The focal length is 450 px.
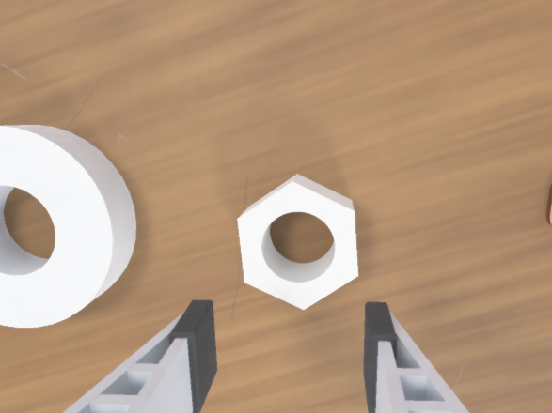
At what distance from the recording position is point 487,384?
0.172m

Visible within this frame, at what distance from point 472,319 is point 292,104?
0.106 metres

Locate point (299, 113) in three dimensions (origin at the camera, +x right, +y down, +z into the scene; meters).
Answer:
(0.009, -0.033, 0.160)

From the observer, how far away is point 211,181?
16.9 centimetres

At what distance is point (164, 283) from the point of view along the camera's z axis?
18.0 cm

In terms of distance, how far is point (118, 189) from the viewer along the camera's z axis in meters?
0.168

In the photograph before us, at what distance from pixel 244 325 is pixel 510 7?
149mm

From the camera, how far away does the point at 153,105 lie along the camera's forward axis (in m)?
0.166

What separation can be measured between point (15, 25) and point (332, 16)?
0.365ft

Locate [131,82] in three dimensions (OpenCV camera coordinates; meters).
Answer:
(-0.051, -0.044, 0.166)

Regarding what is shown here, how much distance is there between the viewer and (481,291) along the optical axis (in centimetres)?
16.5

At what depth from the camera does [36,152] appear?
15.5 centimetres

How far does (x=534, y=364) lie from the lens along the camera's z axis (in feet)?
0.550

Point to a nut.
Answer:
[287,272]
